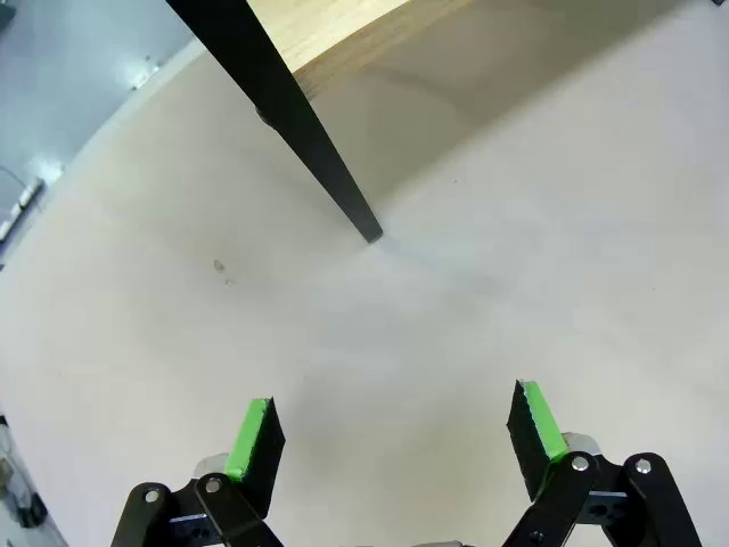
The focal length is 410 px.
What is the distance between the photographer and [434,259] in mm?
238

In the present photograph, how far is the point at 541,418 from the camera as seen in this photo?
10.4 cm

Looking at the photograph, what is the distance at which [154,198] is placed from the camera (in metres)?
0.274

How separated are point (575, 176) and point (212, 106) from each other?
0.257m

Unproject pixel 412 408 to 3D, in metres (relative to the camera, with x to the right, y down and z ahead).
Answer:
(0.028, 0.075, 0.231)

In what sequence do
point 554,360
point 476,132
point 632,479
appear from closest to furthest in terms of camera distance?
point 632,479 < point 554,360 < point 476,132

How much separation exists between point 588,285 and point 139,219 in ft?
1.012

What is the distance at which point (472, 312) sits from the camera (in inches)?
9.10

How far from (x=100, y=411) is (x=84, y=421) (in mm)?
24

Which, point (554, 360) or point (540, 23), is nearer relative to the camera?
point (554, 360)

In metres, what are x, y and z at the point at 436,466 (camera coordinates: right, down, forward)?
(0.042, 0.110, 0.224)

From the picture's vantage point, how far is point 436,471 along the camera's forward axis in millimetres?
224

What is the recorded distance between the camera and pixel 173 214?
10.60 inches

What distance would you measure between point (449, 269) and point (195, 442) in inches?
7.93

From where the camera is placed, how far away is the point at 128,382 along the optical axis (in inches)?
10.33

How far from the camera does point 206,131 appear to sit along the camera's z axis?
27.3 centimetres

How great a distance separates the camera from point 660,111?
222 millimetres

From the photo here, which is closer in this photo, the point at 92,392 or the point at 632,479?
the point at 632,479

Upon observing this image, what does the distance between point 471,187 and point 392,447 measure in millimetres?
161

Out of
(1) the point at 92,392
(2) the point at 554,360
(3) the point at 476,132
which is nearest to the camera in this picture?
(2) the point at 554,360

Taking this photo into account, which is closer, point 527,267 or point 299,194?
point 527,267

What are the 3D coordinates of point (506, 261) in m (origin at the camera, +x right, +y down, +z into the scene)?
(0.082, -0.011, 0.231)

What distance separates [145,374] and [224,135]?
17.9 centimetres
